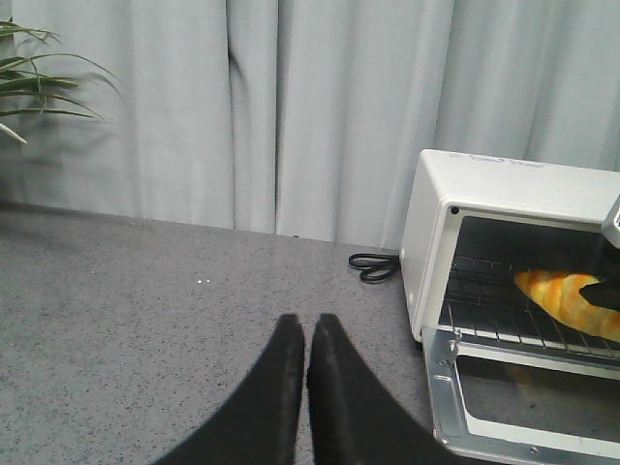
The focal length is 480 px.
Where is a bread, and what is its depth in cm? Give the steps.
Location: (554, 290)
Edge pixels: (561, 322), (581, 274)
Size in the image = sqrt((581 - 561)**2 + (322 - 274)**2) = 52 px
Real size ~ 5.4 cm
Depth = focal length * real size / size in the image = 480 * 5.4 / 52 = 49.8 cm
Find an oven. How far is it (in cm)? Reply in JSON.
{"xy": [524, 387], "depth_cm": 53.0}
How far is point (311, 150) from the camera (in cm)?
76.6
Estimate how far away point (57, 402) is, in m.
0.46
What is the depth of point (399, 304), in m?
0.67
